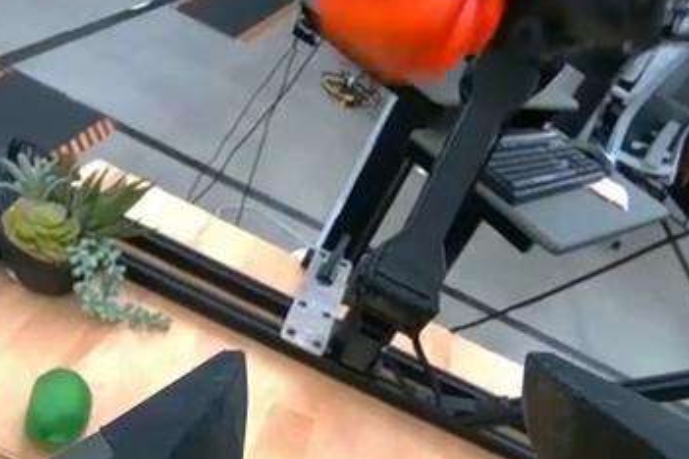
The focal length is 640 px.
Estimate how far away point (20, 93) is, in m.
2.373
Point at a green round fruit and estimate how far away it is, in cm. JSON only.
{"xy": [59, 403], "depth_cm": 47.4}
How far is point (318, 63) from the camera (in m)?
3.769
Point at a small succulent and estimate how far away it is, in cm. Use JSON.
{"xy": [38, 224], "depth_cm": 56.4}
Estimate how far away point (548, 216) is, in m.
1.096
